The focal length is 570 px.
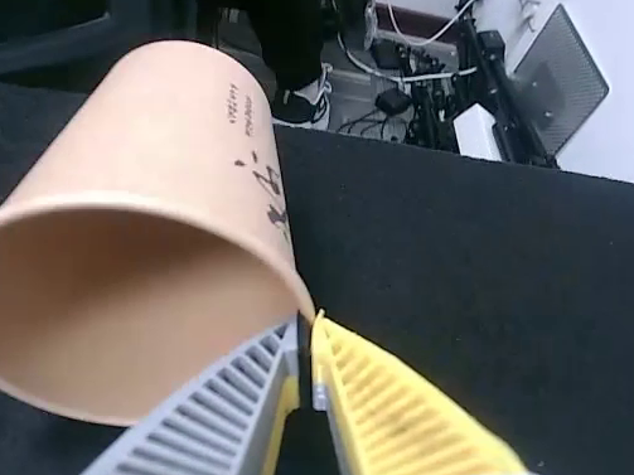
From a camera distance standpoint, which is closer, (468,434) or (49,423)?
(468,434)

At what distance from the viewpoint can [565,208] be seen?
23.4 centimetres

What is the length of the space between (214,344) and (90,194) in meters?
0.065

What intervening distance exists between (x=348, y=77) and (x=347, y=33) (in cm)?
20.1

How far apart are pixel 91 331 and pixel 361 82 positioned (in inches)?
60.89

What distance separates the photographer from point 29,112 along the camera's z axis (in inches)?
8.02

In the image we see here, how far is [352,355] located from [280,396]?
1.6 centimetres

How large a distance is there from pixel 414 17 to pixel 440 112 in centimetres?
35.7

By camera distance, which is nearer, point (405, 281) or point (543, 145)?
point (405, 281)

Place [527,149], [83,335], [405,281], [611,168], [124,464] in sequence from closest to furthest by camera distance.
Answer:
[124,464]
[83,335]
[405,281]
[611,168]
[527,149]

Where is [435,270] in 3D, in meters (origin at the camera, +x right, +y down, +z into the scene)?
(0.042, 0.011, 0.199)

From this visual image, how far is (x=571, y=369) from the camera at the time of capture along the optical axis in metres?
0.187

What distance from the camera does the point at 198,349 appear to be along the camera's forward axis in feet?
0.499

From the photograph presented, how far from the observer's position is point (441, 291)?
194 mm

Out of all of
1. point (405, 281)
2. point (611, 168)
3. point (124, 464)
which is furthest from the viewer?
point (611, 168)

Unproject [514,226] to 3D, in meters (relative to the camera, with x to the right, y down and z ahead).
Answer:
(0.077, -0.004, 0.220)

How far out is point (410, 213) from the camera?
0.698 ft

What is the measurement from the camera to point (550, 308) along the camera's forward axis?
200 mm

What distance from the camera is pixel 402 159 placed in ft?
0.769

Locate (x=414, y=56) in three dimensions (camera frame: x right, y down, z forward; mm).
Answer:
(296, -553, 1728)

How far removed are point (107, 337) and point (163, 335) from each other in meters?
0.014

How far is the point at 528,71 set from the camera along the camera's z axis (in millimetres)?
1310

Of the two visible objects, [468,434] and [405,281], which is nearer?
[468,434]
